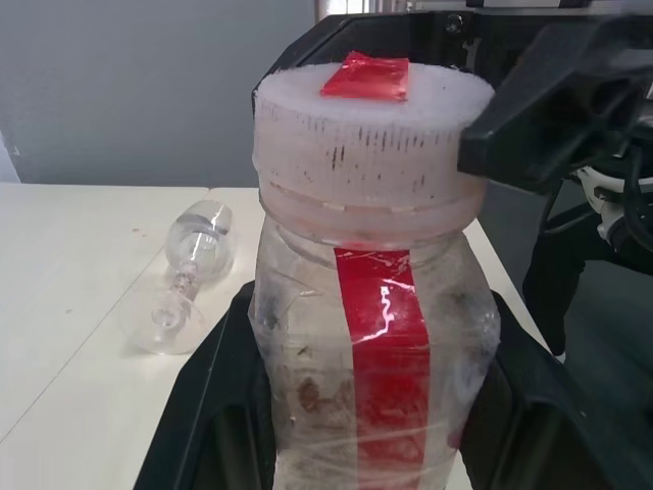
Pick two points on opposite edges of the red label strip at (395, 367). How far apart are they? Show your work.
True span ≈ 1.1 cm
Edges: (354, 371), (429, 364)
Span in the image = √((429 - 354)² + (371 - 364)²) = 75 px
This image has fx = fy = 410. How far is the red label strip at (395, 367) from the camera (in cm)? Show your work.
Distance = focal length × true span / span in the image = 410 × 1.1 / 75 = 6.0 cm
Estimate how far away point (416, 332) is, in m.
0.058
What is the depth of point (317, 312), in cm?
6.1
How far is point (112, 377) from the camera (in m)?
0.303
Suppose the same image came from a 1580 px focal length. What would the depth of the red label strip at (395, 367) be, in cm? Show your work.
Distance = focal length × true span / span in the image = 1580 × 1.1 / 75 = 23.2 cm
